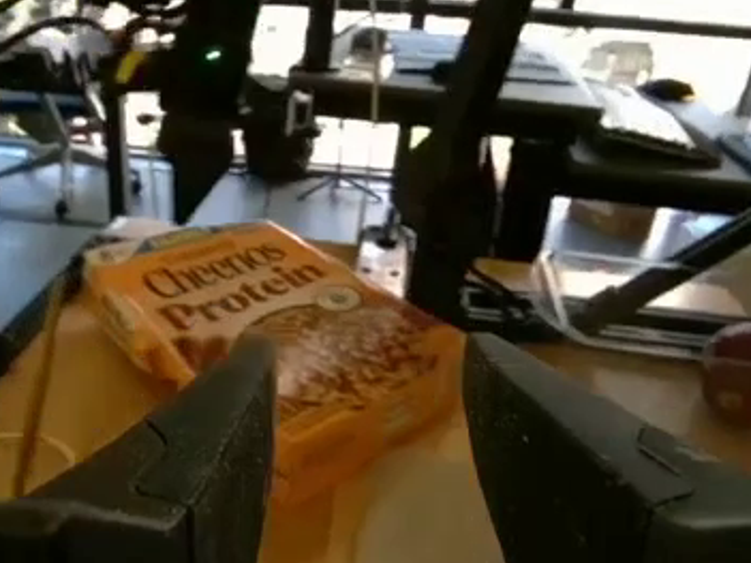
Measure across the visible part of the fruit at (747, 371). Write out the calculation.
Real size ≈ 8.8 cm
Endpoints: (747, 322), (747, 424)
Size in the image = 424 - 322 = 102 px
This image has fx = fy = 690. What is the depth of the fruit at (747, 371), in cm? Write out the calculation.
Depth = focal length · real size / size in the image = 690 · 8.8 / 102 = 59.5 cm
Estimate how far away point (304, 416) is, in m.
0.464
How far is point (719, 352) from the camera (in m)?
0.599
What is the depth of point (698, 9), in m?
3.191
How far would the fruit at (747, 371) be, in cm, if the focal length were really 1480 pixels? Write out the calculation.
Depth = focal length · real size / size in the image = 1480 · 8.8 / 102 = 127.7 cm
